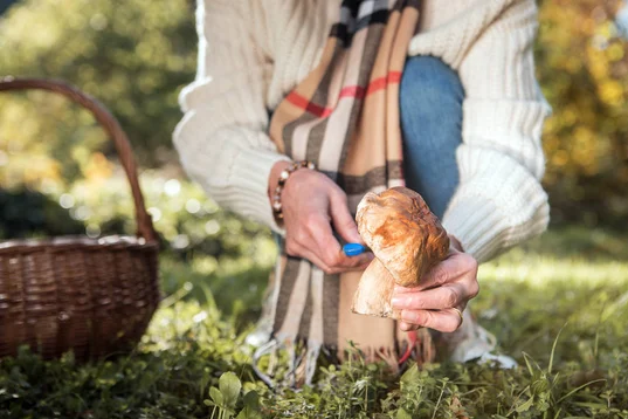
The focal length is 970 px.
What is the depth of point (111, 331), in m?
1.240
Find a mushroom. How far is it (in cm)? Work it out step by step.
Pixel: (395, 247)
Edges: (377, 315), (411, 190)
Span in the image = √((411 - 377)² + (315 - 190)²) = 130 px
True span ≈ 12.0 cm
Depth = focal length × true span / span in the image = 970 × 12.0 / 130 = 89.5 cm
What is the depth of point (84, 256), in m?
1.242
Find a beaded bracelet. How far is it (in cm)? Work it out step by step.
Pixel: (282, 185)
Edges: (273, 214), (299, 162)
Span in the image = √((299 - 273)² + (214 - 162)²) = 58 px
True span ≈ 6.9 cm
Depth = focal length × true span / span in the image = 970 × 6.9 / 58 = 115.4 cm
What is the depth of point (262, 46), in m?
1.266
